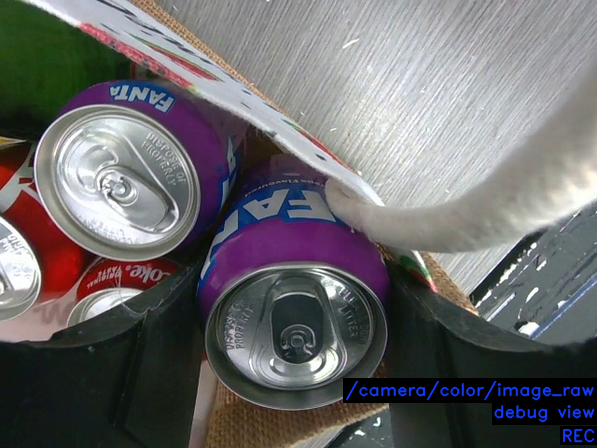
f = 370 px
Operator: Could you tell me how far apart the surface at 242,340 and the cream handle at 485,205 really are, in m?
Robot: About 0.077 metres.
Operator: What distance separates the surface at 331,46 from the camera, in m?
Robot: About 0.207 metres.
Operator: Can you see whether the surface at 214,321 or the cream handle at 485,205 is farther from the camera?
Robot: The surface at 214,321.
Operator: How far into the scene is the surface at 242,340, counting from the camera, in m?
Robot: About 0.110 metres.
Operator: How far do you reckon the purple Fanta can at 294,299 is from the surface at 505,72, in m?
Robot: About 0.201 metres.
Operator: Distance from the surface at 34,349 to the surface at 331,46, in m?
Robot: About 0.207 metres.
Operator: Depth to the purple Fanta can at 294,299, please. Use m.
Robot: About 0.102 metres.
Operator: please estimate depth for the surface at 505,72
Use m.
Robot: About 0.214 metres.
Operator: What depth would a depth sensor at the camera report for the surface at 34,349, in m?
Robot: About 0.046 metres.
